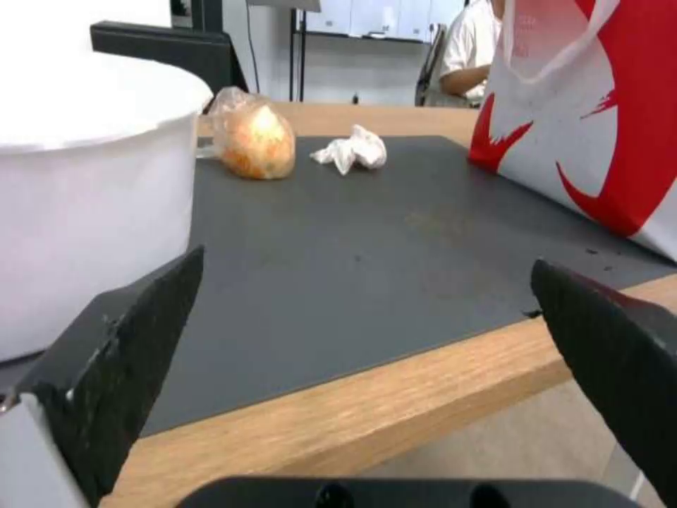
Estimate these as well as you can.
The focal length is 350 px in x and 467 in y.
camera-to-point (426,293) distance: 26.7cm
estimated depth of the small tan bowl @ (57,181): No small tan bowl in this image
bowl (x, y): (92,204)
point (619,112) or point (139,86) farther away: Point (619,112)
